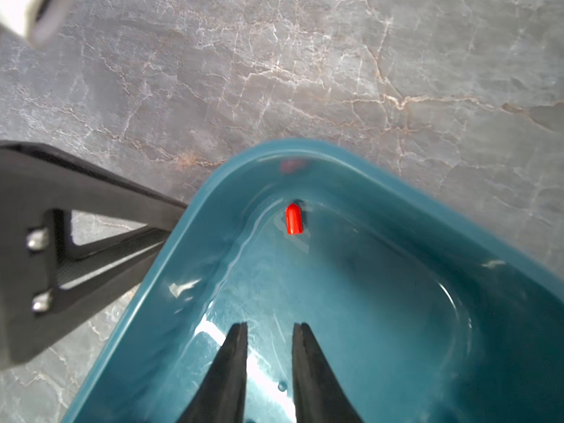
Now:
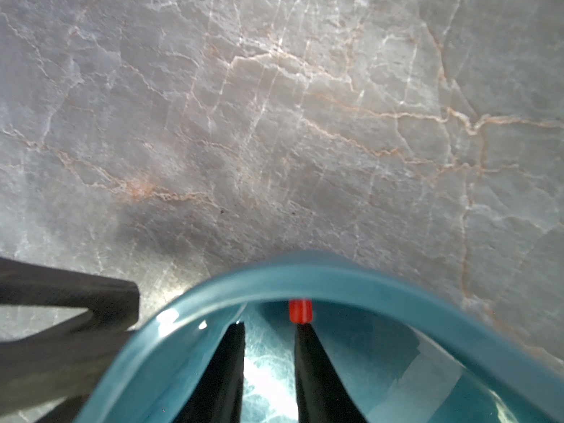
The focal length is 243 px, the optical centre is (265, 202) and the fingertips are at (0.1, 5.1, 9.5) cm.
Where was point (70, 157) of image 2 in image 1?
[141, 143]
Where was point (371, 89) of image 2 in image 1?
[335, 87]
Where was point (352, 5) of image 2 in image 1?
[321, 38]
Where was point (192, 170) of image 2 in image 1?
[222, 145]
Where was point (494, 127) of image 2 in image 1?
[414, 103]
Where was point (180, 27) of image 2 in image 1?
[215, 58]
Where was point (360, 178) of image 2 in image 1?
[331, 142]
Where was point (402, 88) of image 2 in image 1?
[355, 84]
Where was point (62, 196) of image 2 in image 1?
[134, 169]
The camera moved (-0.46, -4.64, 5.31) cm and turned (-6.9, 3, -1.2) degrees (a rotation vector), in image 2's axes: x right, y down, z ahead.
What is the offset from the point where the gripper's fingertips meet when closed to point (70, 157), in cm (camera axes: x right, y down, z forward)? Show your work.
Match in image 1: (141, 143)
Lens distortion: small
Corrected for the turn = (141, 143) rotated by (6.9, -3, 1.2) degrees = (121, 106)
Parallax in x = 121 - 70 = 51 px
Pixels from centre = 121 - 265 = -144 px
Depth = (focal length × move right - pixels from centre × move ahead) / parallax = (243 × (-0.46) - (-144) × 5.31) / 51 = (-111.78 - (-764.64)) / 51 = 652.86 / 51 = 12.8 cm
Right of the camera ≈ -10.3 cm
Down from the camera ≈ -2.2 cm
Offset = (right, down, depth) - fingertips = (-10.3, -2.2, 12.8) - (0.1, 5.1, 9.5) = (-10.4, -7.3, 3.3) cm
Would closing now pinch that exact spot? no
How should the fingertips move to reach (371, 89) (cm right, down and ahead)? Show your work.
Match in image 1: (335, 87)
Lens distortion: small
Corrected for the turn = (335, 87) rotated by (6.9, -3, 1.2) degrees = (328, 52)
Parallax in x = 328 - 371 = -43 px
Pixels from centre = 328 - 265 = 63 px
Depth = (focal length × move right - pixels from centre × move ahead) / parallax = (243 × (-0.46) - 63 × 5.31) / (-43) = (-111.78 - 334.53) / (-43) = -446.31 / (-43) = 10.4 cm
Right of the camera ≈ 4.5 cm
Down from the camera ≈ -4.5 cm
Offset = (right, down, depth) - fingertips = (4.5, -4.5, 10.4) - (0.1, 5.1, 9.5) = (4.4, -9.6, 0.9) cm
Would closing now pinch that exact spot? no
